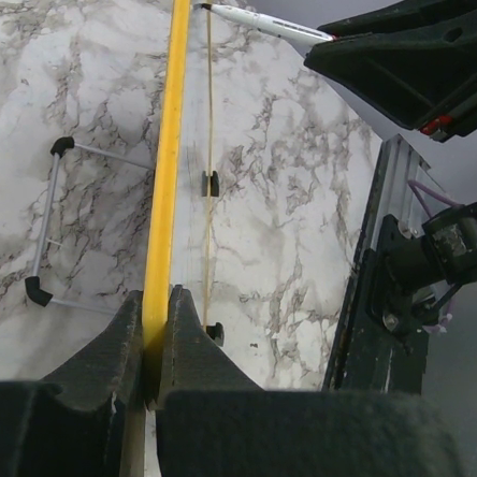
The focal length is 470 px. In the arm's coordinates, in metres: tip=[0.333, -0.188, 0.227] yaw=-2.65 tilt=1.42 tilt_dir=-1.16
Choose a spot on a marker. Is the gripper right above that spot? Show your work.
Marker: pixel (270, 26)
Where the gripper would land: (6, 410)
Offset right in the picture: about 0.071 m
Offset up in the picture: about 0.191 m
Picture right, in the arm's axes = (cos(yaw), sin(yaw)) = (cos(-2.65), sin(-2.65)) = (-0.882, -0.472)
Picture up, in the arm's axes = (-sin(yaw), cos(yaw)) = (0.472, -0.882)
Move = offset right * picture right + offset up * picture up = 0.071 * (-0.882, -0.472) + 0.191 * (0.472, -0.882) = (0.028, -0.202) m
Goal = tip + move = (0.333, -0.188) + (0.028, -0.202) = (0.361, -0.390) m
Length of the move = sqrt(0.028^2 + (-0.202)^2) = 0.204 m
Lined up (within 0.02 m)? 0.204 >= 0.02, so no
